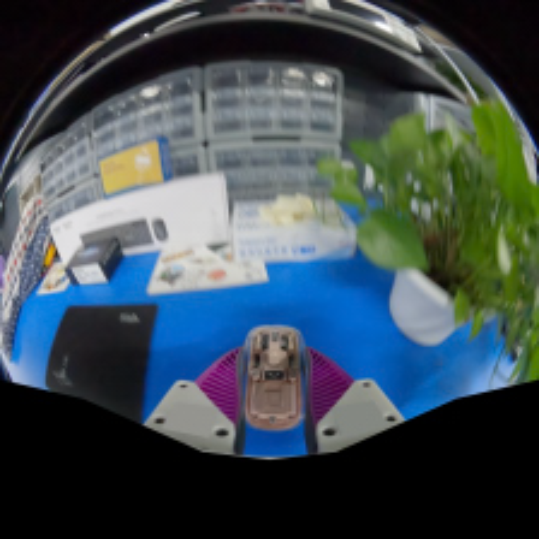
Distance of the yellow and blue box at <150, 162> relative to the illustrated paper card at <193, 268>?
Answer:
About 8.6 in.
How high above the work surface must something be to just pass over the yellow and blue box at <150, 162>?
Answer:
About 8.9 in.
